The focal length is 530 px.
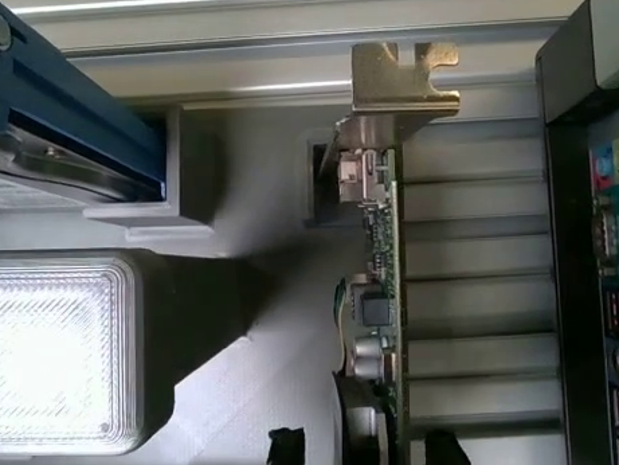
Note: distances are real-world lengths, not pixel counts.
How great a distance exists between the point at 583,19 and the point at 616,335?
107 millimetres

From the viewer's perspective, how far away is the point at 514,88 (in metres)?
0.215

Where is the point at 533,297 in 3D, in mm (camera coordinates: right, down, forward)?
(91, 26, 210)

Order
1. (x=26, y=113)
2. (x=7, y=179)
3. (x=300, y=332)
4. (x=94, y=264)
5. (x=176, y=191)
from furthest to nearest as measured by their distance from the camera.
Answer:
(x=300, y=332) > (x=176, y=191) > (x=7, y=179) > (x=26, y=113) > (x=94, y=264)

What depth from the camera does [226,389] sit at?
0.693 ft

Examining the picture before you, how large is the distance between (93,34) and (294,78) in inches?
3.53

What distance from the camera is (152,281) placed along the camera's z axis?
0.078 meters

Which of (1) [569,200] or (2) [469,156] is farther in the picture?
(2) [469,156]

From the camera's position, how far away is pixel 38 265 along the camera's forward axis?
0.242ft

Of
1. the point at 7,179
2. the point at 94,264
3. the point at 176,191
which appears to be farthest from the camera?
the point at 176,191

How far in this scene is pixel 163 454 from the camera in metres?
0.210

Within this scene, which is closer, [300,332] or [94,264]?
[94,264]

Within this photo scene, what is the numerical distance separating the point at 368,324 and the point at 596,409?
0.365 feet

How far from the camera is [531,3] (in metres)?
0.218

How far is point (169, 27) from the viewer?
0.748 feet

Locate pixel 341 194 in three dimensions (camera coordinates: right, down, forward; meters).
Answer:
(0.009, -0.011, 0.147)

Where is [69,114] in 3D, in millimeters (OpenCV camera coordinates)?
(-55, -27, 122)

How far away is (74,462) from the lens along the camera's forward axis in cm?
21.1

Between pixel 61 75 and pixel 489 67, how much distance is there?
0.166 metres

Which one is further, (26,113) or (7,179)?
(7,179)

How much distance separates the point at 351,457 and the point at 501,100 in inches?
6.10

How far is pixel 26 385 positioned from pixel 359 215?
14.4cm

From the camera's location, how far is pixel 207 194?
0.208 metres
